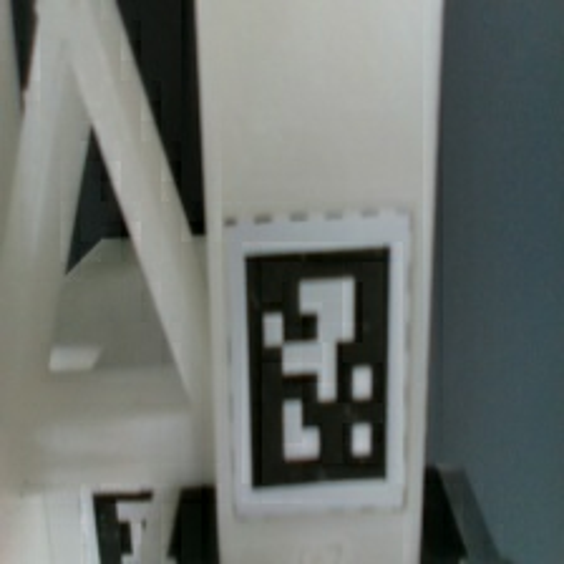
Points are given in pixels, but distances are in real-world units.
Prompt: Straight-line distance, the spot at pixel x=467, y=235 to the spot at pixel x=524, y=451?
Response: Roughly 69 mm.

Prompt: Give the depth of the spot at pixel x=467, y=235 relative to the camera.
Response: Roughly 175 mm.

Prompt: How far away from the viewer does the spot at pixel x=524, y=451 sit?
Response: Roughly 191 mm.

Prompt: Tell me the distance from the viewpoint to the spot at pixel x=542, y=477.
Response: Roughly 193 mm.

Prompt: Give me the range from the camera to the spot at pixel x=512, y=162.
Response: Roughly 169 mm.

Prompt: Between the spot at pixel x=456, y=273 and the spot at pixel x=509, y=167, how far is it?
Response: Roughly 33 mm.

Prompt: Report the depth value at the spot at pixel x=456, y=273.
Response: Roughly 177 mm.

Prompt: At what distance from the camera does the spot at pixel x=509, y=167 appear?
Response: Roughly 170 mm.

